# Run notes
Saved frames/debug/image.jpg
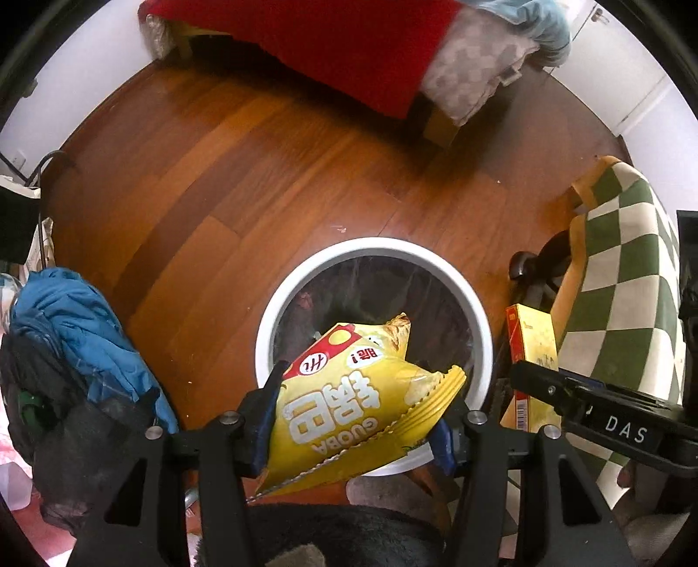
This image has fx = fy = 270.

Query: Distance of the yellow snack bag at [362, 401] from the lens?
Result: 8.1 centimetres
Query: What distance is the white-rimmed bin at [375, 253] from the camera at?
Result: 28.2 centimetres
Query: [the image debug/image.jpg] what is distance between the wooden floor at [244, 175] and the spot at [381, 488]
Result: 75.8 centimetres
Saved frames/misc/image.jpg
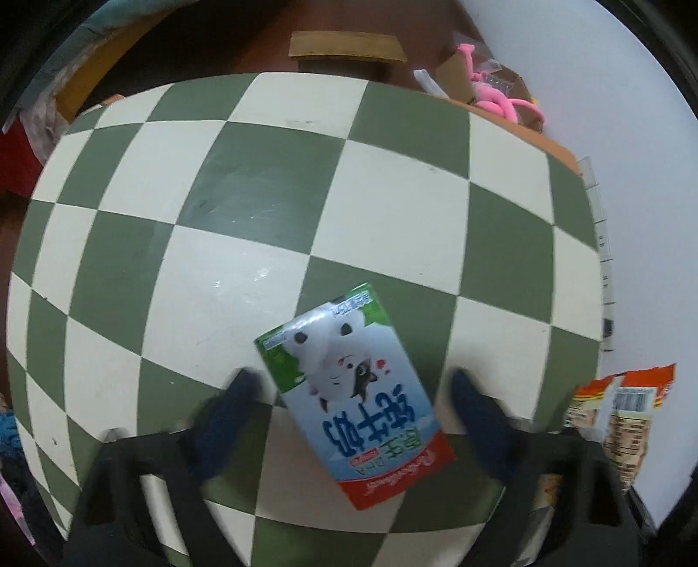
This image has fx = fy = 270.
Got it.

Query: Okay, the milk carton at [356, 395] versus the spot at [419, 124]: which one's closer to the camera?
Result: the milk carton at [356, 395]
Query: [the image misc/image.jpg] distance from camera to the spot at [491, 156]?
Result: 14.2 centimetres
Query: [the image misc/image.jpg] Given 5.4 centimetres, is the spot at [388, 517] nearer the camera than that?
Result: no
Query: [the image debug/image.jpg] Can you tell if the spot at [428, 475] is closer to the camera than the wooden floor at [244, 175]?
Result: yes
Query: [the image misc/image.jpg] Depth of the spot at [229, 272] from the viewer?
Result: 11.6 centimetres
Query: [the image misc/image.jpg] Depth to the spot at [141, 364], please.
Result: 10.4 centimetres
